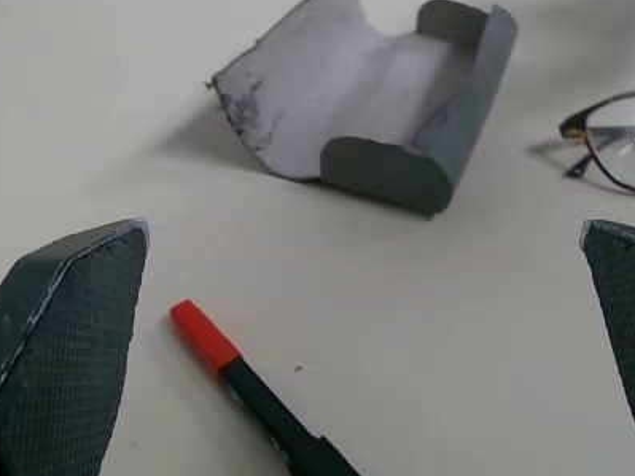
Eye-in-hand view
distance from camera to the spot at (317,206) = 10.2 in
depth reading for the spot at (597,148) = 11.4 in
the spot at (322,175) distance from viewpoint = 10.6 in
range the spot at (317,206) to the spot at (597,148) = 5.4 in
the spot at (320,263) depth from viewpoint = 9.3 in
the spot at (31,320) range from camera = 2.6 in
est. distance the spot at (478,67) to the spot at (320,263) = 5.0 in
